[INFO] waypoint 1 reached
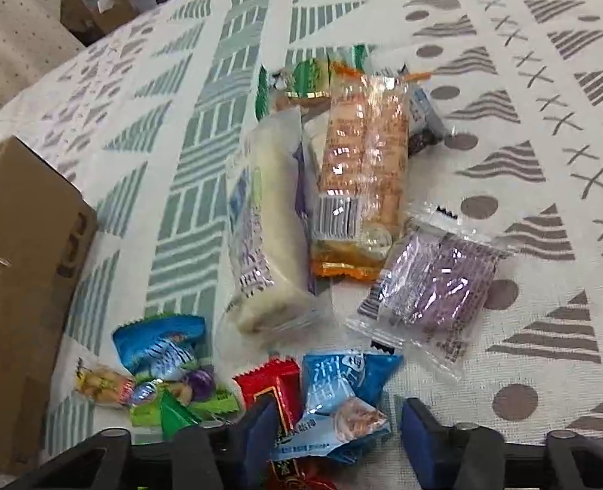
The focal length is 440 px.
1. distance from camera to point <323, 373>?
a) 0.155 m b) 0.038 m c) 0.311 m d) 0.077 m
a
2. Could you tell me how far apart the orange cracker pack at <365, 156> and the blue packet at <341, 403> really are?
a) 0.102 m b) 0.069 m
a
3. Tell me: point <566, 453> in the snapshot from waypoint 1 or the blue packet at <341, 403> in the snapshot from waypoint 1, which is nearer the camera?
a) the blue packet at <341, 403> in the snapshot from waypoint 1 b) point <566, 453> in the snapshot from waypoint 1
b
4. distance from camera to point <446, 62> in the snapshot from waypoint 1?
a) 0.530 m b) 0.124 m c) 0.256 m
c
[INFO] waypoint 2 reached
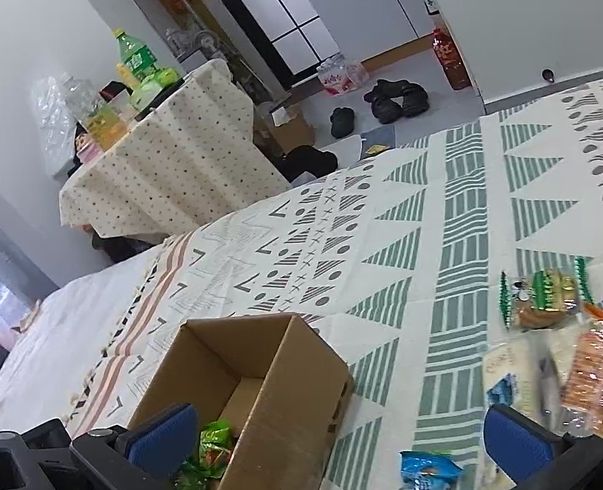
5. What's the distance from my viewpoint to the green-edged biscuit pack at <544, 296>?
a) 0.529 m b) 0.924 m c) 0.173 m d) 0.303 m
d
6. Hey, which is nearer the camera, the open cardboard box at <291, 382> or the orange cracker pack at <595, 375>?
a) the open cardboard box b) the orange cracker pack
b
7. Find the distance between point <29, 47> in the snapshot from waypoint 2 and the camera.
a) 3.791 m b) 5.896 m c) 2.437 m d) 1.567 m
d
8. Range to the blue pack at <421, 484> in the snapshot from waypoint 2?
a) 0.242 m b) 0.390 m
a
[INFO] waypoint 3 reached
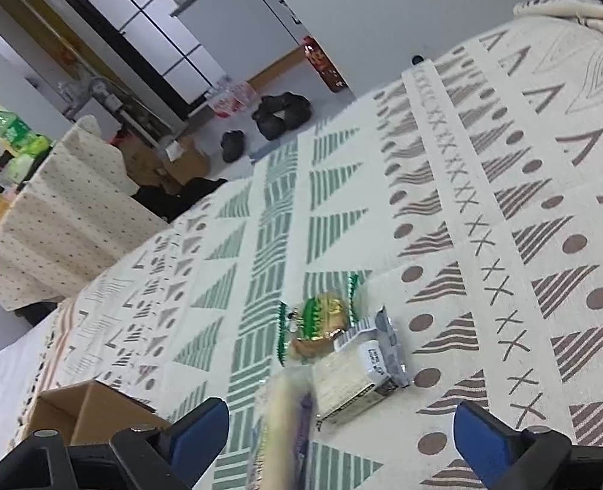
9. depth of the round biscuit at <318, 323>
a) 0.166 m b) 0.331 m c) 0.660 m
b
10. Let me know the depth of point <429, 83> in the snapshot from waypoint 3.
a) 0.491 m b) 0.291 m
a
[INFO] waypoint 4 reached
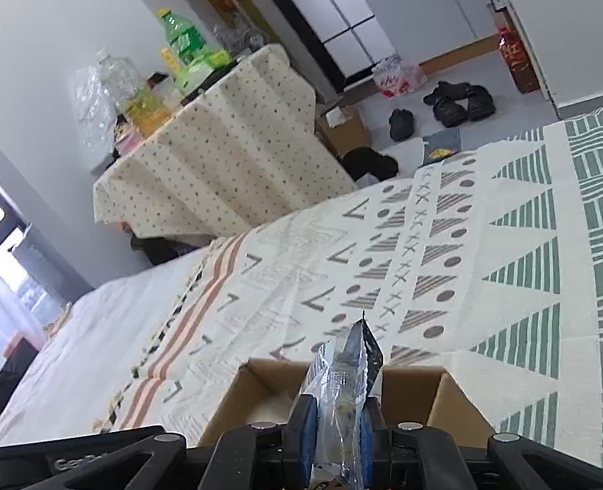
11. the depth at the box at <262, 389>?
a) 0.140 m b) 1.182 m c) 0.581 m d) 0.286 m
d
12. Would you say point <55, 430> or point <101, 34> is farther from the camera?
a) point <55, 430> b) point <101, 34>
b
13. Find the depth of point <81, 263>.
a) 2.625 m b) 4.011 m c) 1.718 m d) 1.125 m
c
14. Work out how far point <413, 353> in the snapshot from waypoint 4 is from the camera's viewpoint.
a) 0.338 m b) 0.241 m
a
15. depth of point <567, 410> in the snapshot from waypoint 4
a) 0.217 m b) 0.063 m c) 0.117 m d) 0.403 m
a
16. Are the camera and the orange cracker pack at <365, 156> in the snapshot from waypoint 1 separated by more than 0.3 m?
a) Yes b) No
b
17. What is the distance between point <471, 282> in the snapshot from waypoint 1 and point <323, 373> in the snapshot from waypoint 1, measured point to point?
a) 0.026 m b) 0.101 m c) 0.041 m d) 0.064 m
d
